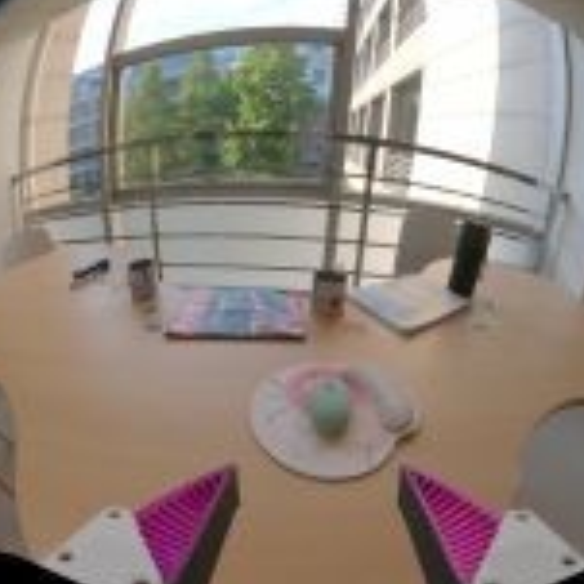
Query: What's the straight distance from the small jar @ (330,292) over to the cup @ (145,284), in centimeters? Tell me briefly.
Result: Roughly 42.9 cm.
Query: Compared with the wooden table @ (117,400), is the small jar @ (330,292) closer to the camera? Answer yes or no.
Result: No.
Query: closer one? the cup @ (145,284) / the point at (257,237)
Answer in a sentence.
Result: The cup @ (145,284) is nearer the lens.
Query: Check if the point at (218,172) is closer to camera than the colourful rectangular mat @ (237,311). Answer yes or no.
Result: No.
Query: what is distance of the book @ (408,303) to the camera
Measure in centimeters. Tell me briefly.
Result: Maybe 77.6 cm.
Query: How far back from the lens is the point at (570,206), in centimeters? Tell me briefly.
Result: Roughly 163.0 cm.
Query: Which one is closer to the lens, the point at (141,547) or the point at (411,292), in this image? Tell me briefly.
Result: The point at (141,547).
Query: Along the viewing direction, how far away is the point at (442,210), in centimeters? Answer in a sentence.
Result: The camera is 198.8 cm from the point at (442,210).
